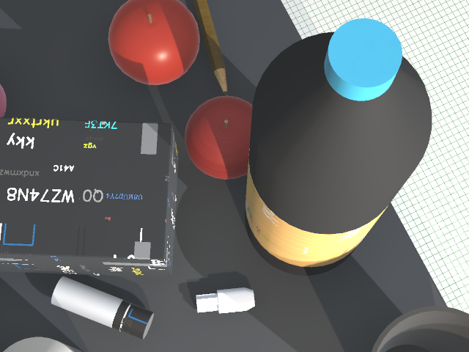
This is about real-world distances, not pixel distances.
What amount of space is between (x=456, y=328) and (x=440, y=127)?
105.4 centimetres

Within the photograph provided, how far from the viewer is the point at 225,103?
0.632m

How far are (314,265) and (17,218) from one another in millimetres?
199

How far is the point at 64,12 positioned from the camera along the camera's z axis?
70.5 cm

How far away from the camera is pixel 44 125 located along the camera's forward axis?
1.960 ft

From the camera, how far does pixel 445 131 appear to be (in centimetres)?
158.3

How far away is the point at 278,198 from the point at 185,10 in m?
0.234

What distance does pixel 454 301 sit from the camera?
1.507m

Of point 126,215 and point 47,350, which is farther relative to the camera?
point 126,215

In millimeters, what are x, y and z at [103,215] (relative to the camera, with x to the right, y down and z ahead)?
(-84, 26, 582)

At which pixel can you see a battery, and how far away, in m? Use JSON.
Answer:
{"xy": [102, 307], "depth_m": 0.626}

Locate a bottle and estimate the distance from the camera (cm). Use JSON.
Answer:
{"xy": [331, 144], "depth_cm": 40.2}

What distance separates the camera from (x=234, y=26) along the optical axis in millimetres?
703

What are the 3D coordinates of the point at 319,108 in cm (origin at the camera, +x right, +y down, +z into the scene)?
(3.7, -3.0, 39.3)

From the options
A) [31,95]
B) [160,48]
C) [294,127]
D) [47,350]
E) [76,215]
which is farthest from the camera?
[31,95]

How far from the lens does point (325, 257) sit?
0.578 m

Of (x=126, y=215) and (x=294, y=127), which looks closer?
(x=294, y=127)

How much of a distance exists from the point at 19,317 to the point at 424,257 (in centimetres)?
100.2

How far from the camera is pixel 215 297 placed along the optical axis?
64.0cm
